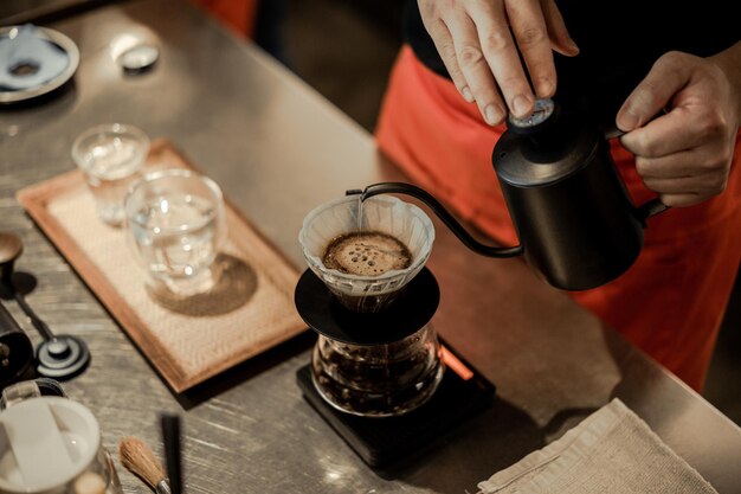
<question>How far apart, point to point, are the gooseneck kettle @ (556, 201) and the paper coffee filter @ (372, 220)? Round it. Don't use digits.</question>
<answer>Sixteen centimetres</answer>
<question>Give an estimate of the overall length of the dripper base ring. Round it. Don't use digits.</question>
<answer>Eleven centimetres</answer>
<question>Can I get the width of the wooden tray? Round it. Don't use digits.</question>
<answer>Sixteen centimetres</answer>
<question>how long is the thing, the paper coffee filter
Round it. Don't use digits.</question>
<answer>Eleven centimetres</answer>
